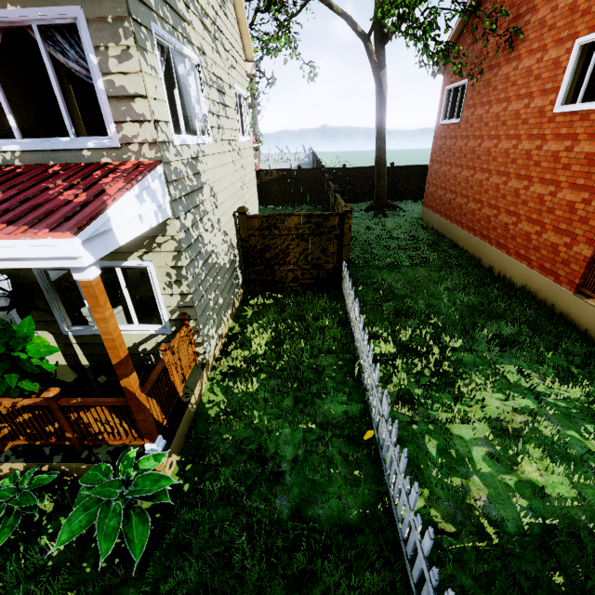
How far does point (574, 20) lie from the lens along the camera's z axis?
6.73 meters

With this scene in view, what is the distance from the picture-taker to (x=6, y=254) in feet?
8.34

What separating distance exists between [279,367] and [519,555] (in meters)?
4.11

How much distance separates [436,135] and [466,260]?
7.03 m

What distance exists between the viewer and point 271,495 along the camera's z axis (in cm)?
390

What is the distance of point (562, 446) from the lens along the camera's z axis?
4383 mm

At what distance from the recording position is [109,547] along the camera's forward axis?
9.98 ft

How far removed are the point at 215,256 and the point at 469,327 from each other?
594 centimetres

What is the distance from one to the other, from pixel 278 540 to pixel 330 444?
52.8 inches

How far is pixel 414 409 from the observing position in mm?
5051

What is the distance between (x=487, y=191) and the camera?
32.9 feet

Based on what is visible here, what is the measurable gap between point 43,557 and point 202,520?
1.76 metres

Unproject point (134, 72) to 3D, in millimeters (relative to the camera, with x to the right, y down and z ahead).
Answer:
(-1965, -2715, 3582)

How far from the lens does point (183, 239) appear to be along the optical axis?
4684mm

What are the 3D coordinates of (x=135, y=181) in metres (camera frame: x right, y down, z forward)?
(-1.85, -1.32, 3.39)

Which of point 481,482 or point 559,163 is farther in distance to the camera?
point 559,163

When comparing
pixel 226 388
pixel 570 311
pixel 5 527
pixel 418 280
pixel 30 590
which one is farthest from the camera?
pixel 418 280

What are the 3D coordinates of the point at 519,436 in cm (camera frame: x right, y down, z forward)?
(338, 212, 454)

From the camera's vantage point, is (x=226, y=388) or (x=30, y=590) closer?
(x=30, y=590)

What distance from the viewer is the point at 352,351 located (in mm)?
6406

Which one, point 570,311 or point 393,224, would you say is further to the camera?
point 393,224

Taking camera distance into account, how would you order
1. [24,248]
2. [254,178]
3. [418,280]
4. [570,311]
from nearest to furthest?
[24,248]
[570,311]
[418,280]
[254,178]

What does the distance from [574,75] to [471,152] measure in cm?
367
